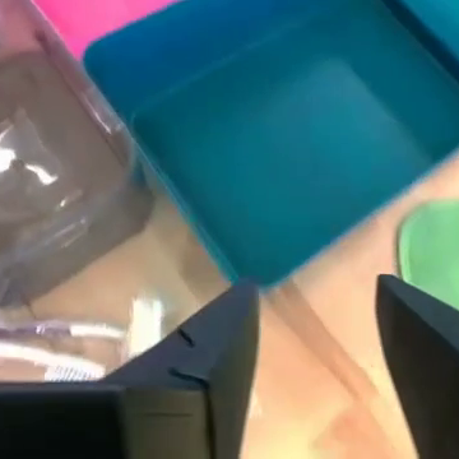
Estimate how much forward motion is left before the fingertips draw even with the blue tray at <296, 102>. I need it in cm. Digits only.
23.8
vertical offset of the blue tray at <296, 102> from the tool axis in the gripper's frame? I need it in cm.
3.2 up
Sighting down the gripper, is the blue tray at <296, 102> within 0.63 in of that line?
no
